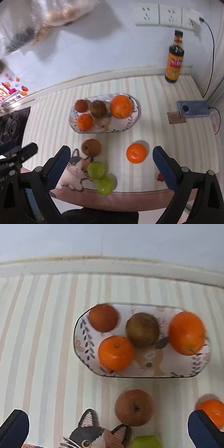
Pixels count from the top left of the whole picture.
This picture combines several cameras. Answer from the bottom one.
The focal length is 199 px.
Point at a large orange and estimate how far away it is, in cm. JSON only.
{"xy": [187, 337], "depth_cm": 33.1}
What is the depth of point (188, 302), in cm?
45.4
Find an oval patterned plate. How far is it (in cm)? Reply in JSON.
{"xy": [200, 367], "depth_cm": 35.8}
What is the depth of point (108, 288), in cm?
45.6
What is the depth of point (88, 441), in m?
0.322
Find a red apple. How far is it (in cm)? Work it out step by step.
Position in the image: (134, 407)
Endpoints: (114, 408), (154, 408)
Apparent size = 154 - 114 = 40 px
Physical size ≈ 6.3 cm
Depth = focal length * physical size / apparent size = 199 * 6.3 / 40 = 31.3 cm
